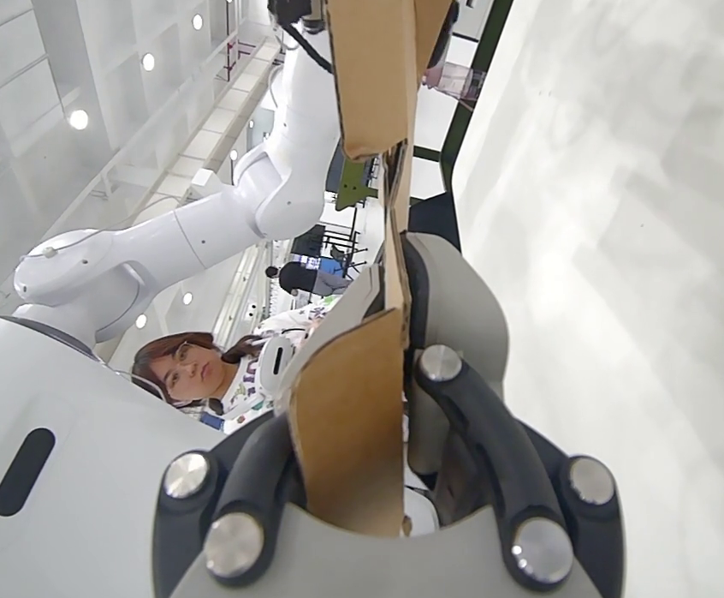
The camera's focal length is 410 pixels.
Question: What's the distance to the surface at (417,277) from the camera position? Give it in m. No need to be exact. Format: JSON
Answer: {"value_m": 0.11}

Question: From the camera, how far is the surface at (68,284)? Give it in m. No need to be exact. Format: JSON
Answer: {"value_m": 0.50}

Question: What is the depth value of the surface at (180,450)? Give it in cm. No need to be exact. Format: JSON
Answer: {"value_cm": 45}

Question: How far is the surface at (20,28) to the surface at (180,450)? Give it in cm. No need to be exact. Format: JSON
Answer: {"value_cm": 538}

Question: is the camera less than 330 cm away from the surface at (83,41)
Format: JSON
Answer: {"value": false}

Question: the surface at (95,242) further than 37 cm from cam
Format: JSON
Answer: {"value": true}

